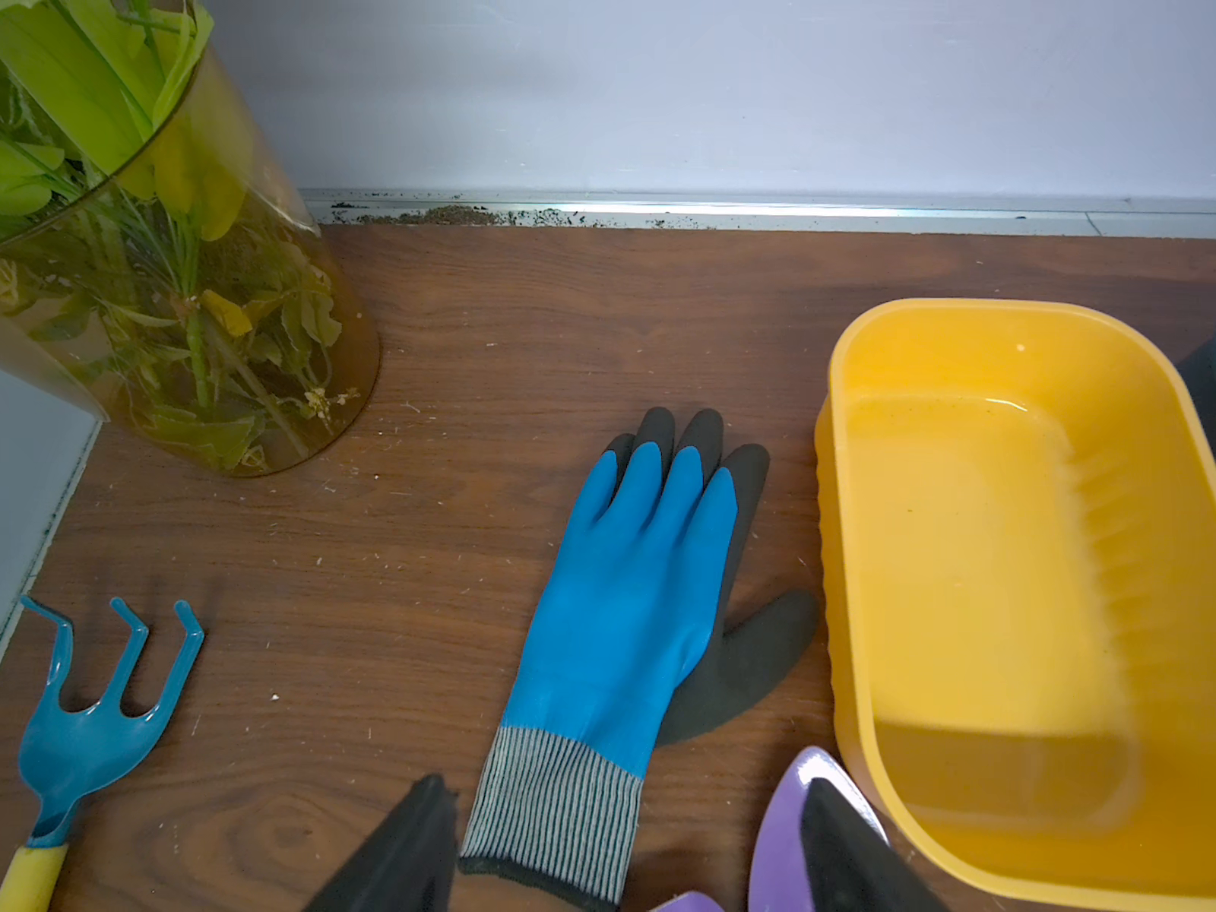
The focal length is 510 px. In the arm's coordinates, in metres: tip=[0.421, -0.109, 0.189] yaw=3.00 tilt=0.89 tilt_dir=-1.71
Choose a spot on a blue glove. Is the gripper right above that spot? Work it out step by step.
Blue glove: pixel (637, 584)
Where the gripper would land: (620, 753)
Gap right in the image ~ 0.009 m
Gap up in the image ~ 0.074 m
Image right, in the arm's axes = (cos(yaw), sin(yaw)) = (cos(3.00), sin(3.00)) = (-0.990, 0.141)
Image up, in the arm's axes = (-sin(yaw), cos(yaw)) = (-0.141, -0.990)
Move = gap right * image right + gap up * image up = 0.009 * (-0.990, 0.141) + 0.074 * (-0.141, -0.990) = (-0.019, -0.072) m
Goal = tip + move = (0.421, -0.109) + (-0.019, -0.072) = (0.402, -0.181) m
Distance to move = sqrt((-0.019)**2 + (-0.072)**2) = 0.074 m
Lined up (within 0.02 m)? 0.074 >= 0.02, so no
